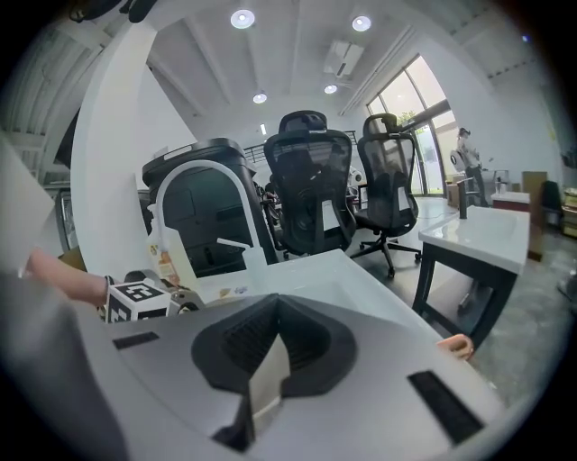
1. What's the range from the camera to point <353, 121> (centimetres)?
403.5 cm
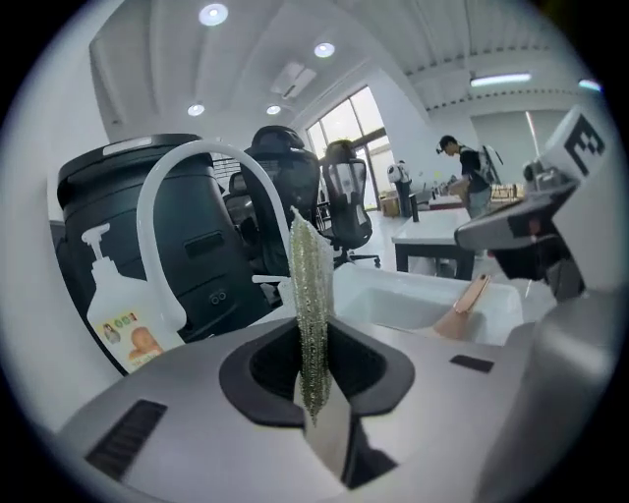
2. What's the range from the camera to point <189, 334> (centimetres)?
30.5 cm
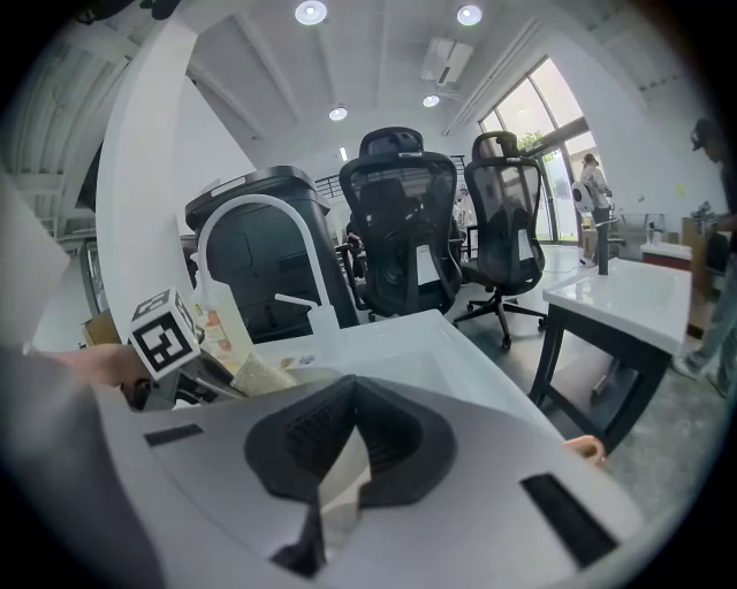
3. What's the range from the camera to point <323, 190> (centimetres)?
440.5 cm
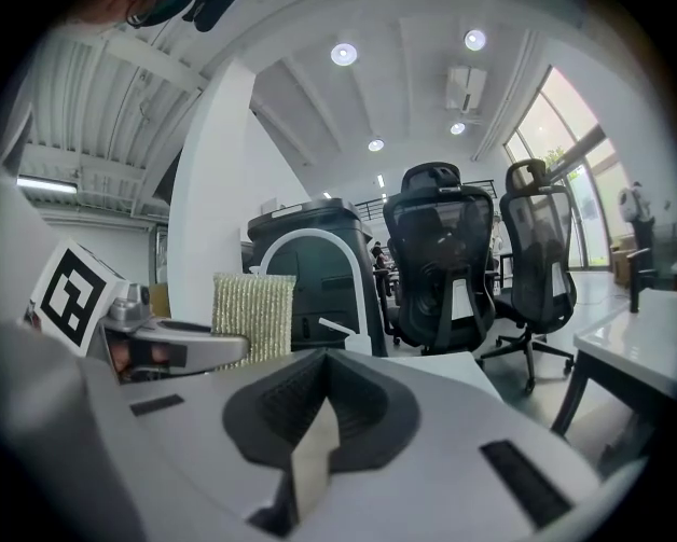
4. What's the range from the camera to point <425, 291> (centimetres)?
65.7 cm
